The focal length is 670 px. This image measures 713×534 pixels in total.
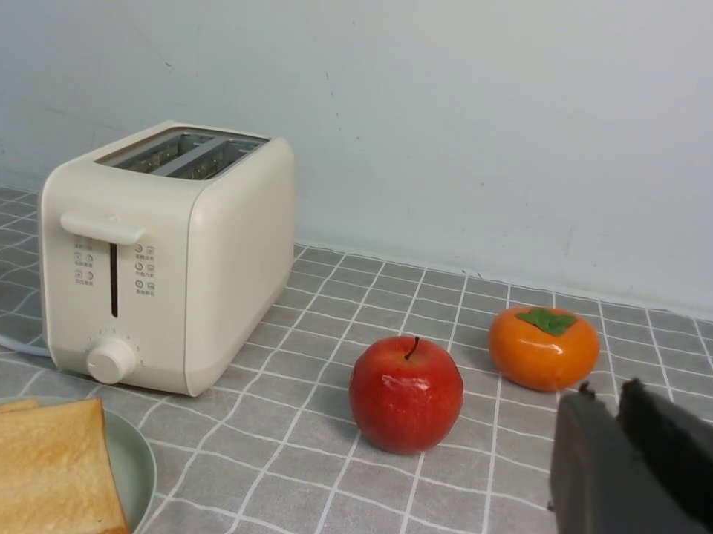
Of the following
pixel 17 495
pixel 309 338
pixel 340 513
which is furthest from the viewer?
pixel 309 338

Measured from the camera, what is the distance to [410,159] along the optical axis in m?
0.792

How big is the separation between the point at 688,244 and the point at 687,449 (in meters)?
0.729

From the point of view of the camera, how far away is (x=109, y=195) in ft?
1.475

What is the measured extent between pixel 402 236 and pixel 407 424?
1.314 feet

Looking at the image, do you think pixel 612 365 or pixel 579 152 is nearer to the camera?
pixel 612 365

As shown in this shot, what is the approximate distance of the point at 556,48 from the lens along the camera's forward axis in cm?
70.9

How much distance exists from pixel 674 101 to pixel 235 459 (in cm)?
56.0

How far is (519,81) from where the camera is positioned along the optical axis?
0.730m

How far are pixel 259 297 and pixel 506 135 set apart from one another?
1.153ft

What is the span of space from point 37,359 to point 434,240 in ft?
1.511

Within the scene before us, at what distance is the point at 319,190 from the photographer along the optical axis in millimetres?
835

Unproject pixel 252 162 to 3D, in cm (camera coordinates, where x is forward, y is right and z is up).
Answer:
(53.9, -8.3, 8.4)

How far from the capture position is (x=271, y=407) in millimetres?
519

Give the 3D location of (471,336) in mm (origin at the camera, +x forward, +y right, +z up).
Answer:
(662, 113, -68)

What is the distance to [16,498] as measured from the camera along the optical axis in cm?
33.7

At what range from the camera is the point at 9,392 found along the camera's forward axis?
0.499 meters

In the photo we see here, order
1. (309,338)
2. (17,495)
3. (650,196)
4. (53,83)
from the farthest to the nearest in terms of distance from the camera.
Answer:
1. (53,83)
2. (650,196)
3. (309,338)
4. (17,495)

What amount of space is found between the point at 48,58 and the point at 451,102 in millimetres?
518

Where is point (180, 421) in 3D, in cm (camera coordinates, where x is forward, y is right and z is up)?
(48.7, -12.8, -11.3)

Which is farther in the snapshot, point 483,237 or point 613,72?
point 483,237

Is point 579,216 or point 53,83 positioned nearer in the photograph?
point 579,216

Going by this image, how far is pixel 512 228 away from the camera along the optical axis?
2.587 feet
